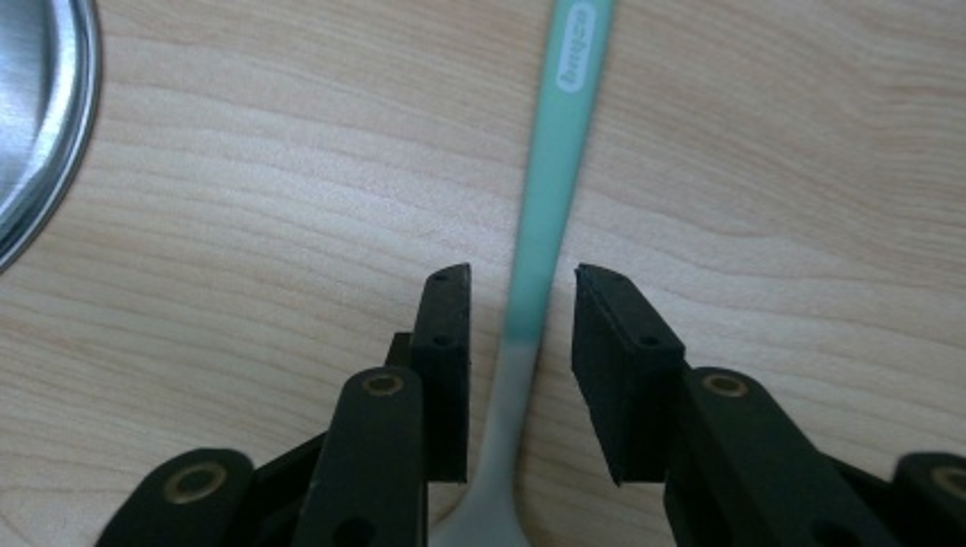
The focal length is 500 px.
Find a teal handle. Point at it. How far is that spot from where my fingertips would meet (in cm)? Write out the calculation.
Where the fingertips would meet: at (520, 311), depth ~ 11.2 cm
Teal handle: at (545, 222), depth ~ 12.8 cm
Forward = object depth - fingertip depth = 12.8 - 11.2 = 1.6 cm
Right of the fingertips ~ 0.8 cm
Down from the fingertips ~ -2.2 cm
Straight-line distance = sqrt(forward**2 + right**2 + down**2) = sqrt(1.6**2 + 0.8**2 + (-2.2)**2) = 2.8 cm
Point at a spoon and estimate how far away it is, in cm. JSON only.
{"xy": [481, 523], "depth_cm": 12.7}
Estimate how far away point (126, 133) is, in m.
0.136
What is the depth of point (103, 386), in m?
0.132
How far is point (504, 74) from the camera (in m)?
0.134
